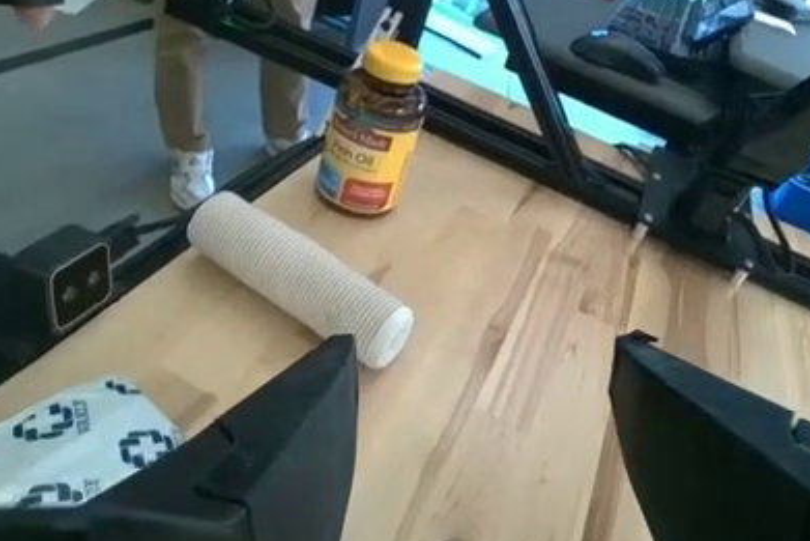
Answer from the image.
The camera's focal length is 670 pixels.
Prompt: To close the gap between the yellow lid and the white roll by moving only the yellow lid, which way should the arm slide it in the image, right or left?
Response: Left

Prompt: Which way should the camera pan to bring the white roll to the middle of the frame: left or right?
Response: Left

